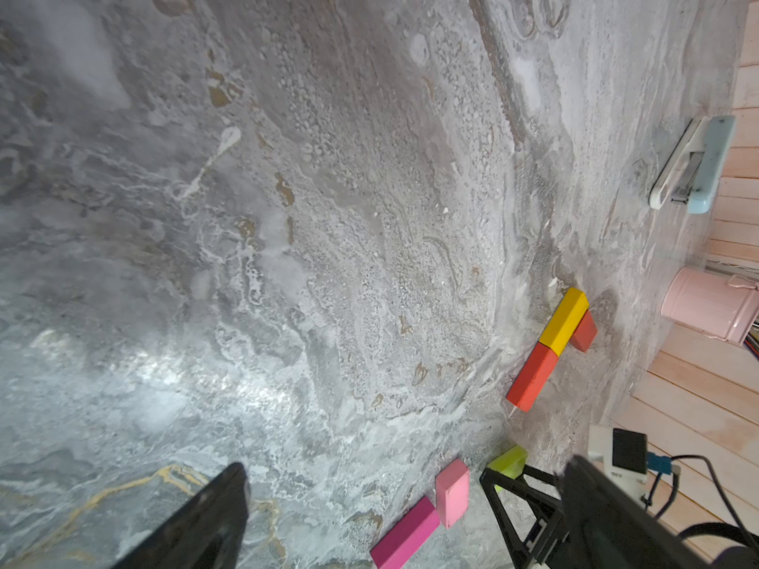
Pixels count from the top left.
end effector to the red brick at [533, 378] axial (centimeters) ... 16.9
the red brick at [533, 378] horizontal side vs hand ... right
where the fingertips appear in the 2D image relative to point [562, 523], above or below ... above
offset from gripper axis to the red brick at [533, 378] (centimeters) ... 11.9 right / 11.4 down
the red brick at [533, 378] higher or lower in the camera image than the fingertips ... higher
